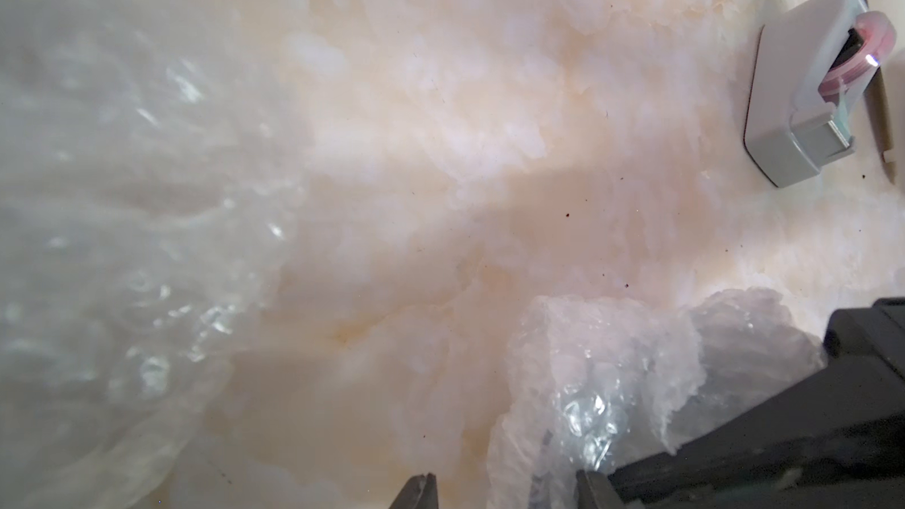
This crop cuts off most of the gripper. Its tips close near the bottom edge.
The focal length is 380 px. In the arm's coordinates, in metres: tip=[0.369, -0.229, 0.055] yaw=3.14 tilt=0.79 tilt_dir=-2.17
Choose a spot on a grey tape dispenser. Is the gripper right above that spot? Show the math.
Grey tape dispenser: at (807, 102)
Going straight down, the gripper lands at: (444, 463)
Gap right in the image ≈ 0.215 m
Gap up in the image ≈ 0.172 m
Image right, in the arm's axes = (cos(yaw), sin(yaw)) = (cos(3.14), sin(3.14)) = (-1.000, 0.002)
Image up, in the arm's axes = (-sin(yaw), cos(yaw)) = (-0.002, -1.000)
Move = gap right × image right + gap up × image up = 0.215 × (-1.000, 0.002) + 0.172 × (-0.002, -1.000) = (-0.215, -0.172) m
Target = tip + move = (0.369, -0.229) + (-0.215, -0.172) = (0.154, -0.401) m
Distance to move = √((-0.215)² + (-0.172)²) = 0.275 m
Lined up (within 0.02 m)? 0.275 ≥ 0.02, so no
